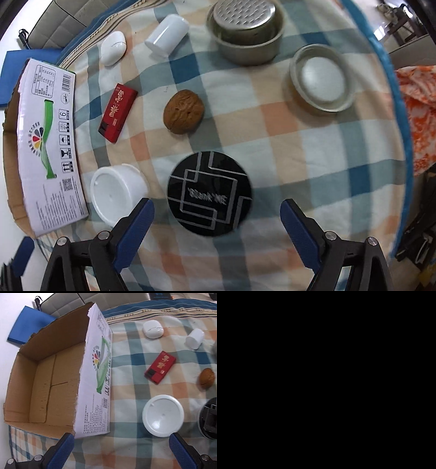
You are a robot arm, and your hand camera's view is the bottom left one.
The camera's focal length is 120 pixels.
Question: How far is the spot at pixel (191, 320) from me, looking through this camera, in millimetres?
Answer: Around 202 mm.

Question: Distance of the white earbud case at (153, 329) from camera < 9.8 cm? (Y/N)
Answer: N.

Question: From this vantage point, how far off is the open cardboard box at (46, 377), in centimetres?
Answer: Around 33.9 cm.

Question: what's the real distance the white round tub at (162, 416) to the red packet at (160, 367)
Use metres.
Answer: Around 0.093 m.

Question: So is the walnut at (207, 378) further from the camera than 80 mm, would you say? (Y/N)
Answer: Y.

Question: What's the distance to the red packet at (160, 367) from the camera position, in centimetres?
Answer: Around 20.2 cm.

